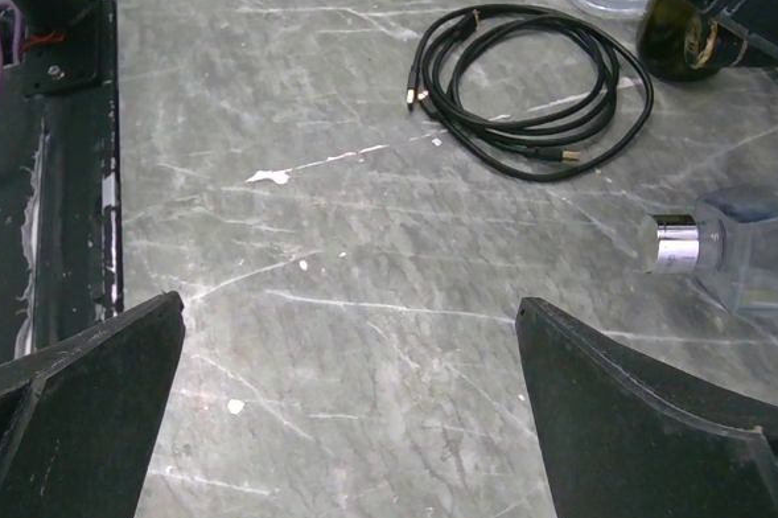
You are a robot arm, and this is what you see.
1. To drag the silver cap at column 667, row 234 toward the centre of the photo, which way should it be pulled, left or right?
Left.
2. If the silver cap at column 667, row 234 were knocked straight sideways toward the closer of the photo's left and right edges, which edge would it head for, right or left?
Right.
